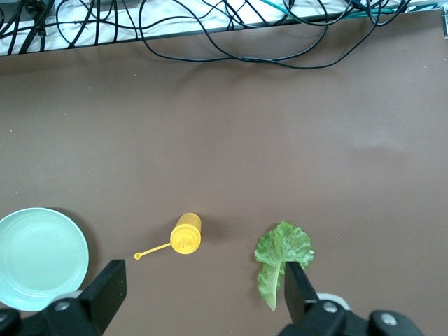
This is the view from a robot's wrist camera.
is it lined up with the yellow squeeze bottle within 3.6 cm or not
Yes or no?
no
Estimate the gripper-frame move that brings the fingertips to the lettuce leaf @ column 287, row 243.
right by 14.2 cm, down by 13.9 cm and forward by 38.3 cm
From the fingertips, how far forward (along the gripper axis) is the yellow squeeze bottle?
24.6 cm
